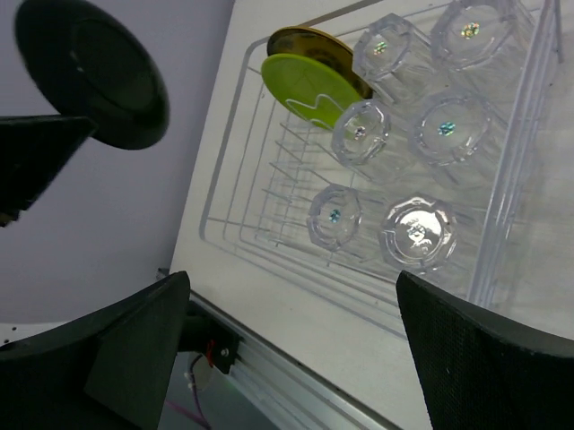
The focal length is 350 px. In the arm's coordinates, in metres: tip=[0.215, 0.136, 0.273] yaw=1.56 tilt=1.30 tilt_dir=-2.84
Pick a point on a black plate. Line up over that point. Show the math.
Black plate: pixel (88, 64)
Where the gripper would land: (506, 294)
Error right in the image ~ -0.181 m
Error up in the image ~ 0.179 m
Image right, in the arm's axes = (cos(yaw), sin(yaw)) = (cos(1.56), sin(1.56)) = (0.011, 1.000)
Image up, in the arm's axes = (-sin(yaw), cos(yaw)) = (-1.000, 0.011)
Move = error right * image right + error up * image up = -0.181 * (0.011, 1.000) + 0.179 * (-1.000, 0.011) = (-0.181, -0.179) m
Goal = tip + move = (0.215, 0.136) + (-0.181, -0.179) = (0.034, -0.043) m
Distance to move = sqrt((-0.181)**2 + (-0.179)**2) = 0.255 m
Lined up already (within 0.02 m)? 0.255 >= 0.02, so no
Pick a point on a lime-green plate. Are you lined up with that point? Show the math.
Lime-green plate: pixel (309, 89)
Where the gripper would land: (506, 294)
Error right in the image ~ -0.147 m
Error up in the image ~ 0.247 m
Image right, in the arm's axes = (cos(yaw), sin(yaw)) = (cos(1.56), sin(1.56)) = (0.011, 1.000)
Image up, in the arm's axes = (-sin(yaw), cos(yaw)) = (-1.000, 0.011)
Move = error right * image right + error up * image up = -0.147 * (0.011, 1.000) + 0.247 * (-1.000, 0.011) = (-0.249, -0.144) m
Goal = tip + move = (0.215, 0.136) + (-0.249, -0.144) = (-0.034, -0.008) m
Distance to move = sqrt((-0.249)**2 + (-0.144)**2) = 0.288 m
Lined up (within 0.02 m)? 0.288 >= 0.02, so no
